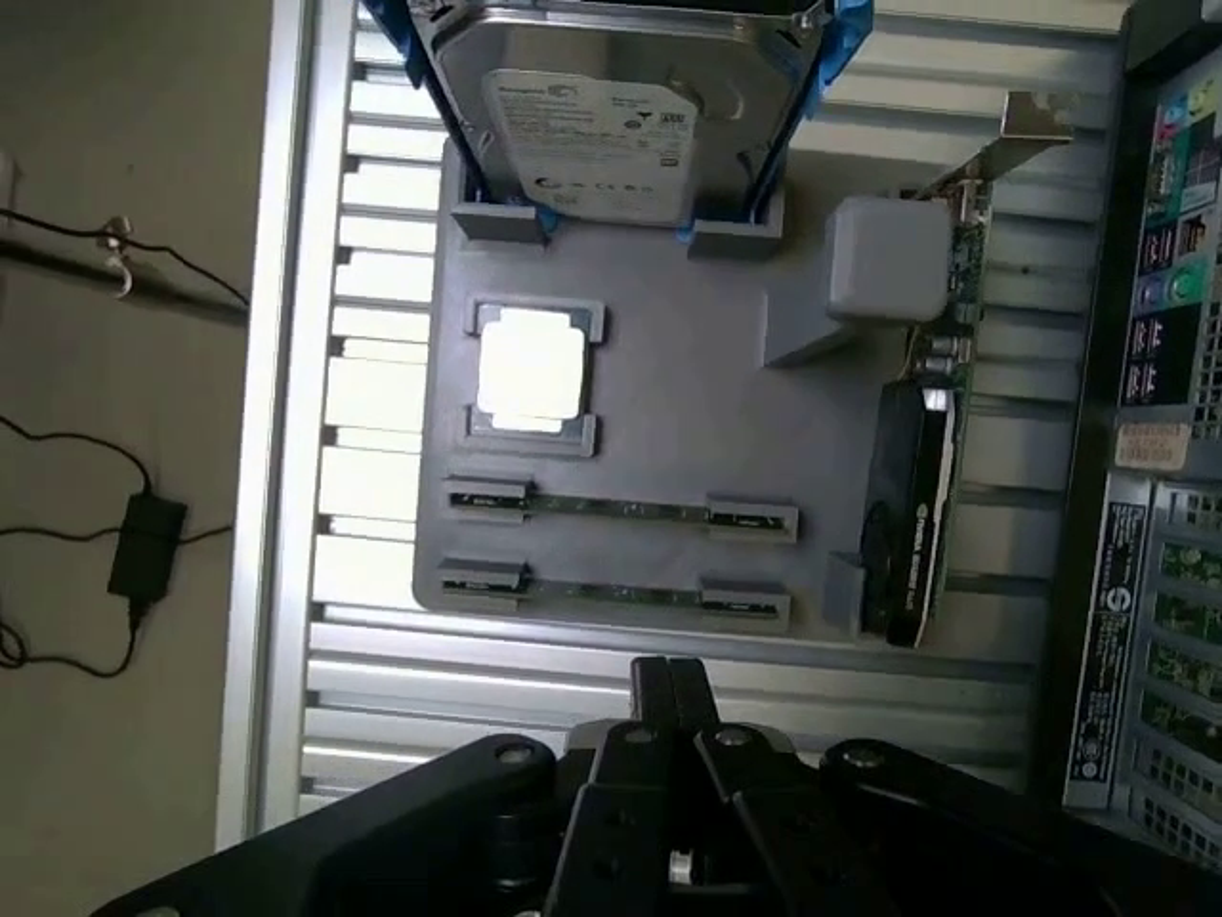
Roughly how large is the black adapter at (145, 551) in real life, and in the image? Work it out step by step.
True size ≈ 18.7 cm
Endpoints: (132, 605), (159, 498)
Size in pixels = √((159 - 132)² + (605 - 498)²) = 110 px
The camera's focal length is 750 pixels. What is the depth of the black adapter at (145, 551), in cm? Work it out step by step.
Depth = focal length · true size / size in pixels = 750 · 18.7 / 110 = 127.5 cm
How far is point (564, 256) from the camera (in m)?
0.32
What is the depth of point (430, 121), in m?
0.33
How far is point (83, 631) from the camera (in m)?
1.26
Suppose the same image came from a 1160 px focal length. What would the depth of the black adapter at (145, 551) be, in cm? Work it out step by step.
Depth = focal length · true size / size in pixels = 1160 · 18.7 / 110 = 197.2 cm
